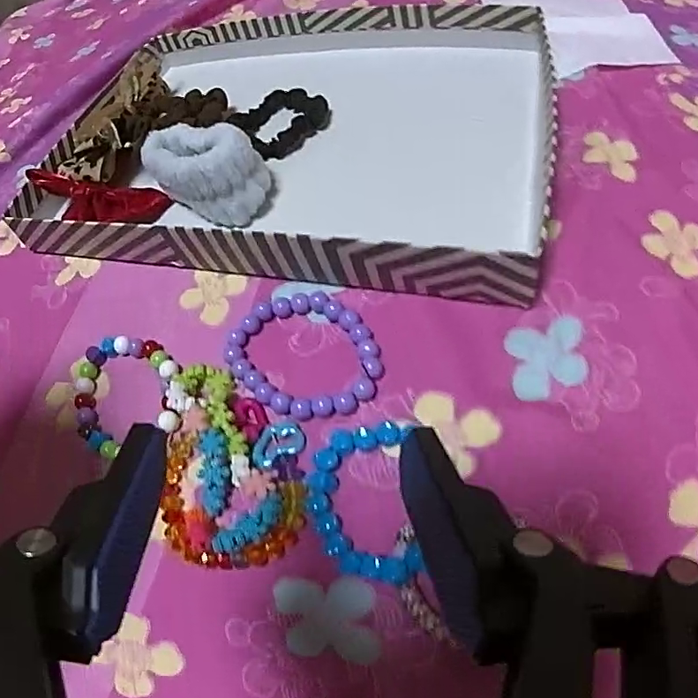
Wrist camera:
Operator: To centre the striped tray @ (x=456, y=273) in the photo, should the camera be panned left or right?
A) left B) right
Robot: B) right
Operator: Which side edge, left or right, would the pale blue fluffy scrunchie @ (x=211, y=170) leave the frame through if it took the longest horizontal path out?
A) right B) left
Robot: A) right
